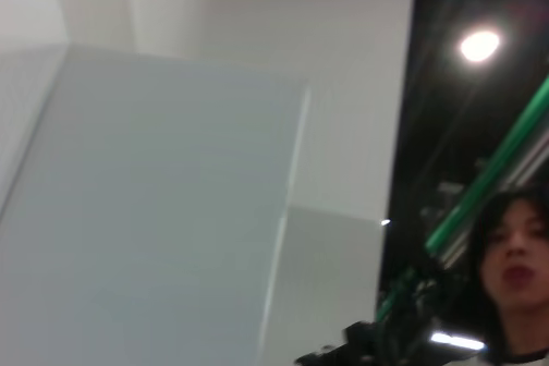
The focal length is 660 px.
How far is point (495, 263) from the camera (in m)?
1.163
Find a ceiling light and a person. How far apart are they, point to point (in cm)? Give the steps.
Ceiling light: pixel (478, 45), depth ≈ 336.2 cm
Person: pixel (495, 334), depth ≈ 117.3 cm
Offset in the image plane ≈ 145.4 cm
Depth offset = 336.2 - 117.3 = 218.9 cm
Total distance = sqrt(offset in the image plane^2 + depth offset^2) = sqrt(145.4^2 + 218.9^2) = 262.8 cm
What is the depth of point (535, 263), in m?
1.121
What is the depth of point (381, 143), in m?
2.168
